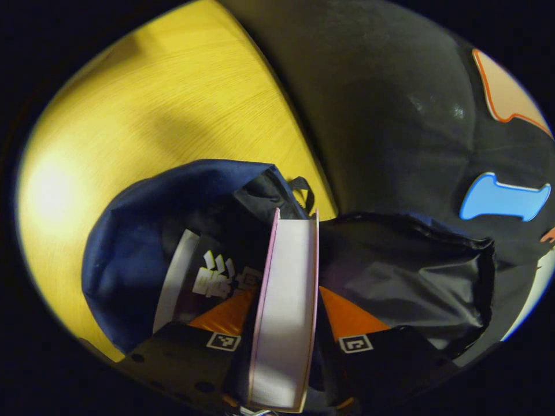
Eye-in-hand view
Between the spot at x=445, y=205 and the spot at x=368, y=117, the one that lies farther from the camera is the spot at x=445, y=205.
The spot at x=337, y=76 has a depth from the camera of 17.4 cm.
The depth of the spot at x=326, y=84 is 19.6 cm.
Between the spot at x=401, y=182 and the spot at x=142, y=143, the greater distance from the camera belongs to the spot at x=401, y=182.
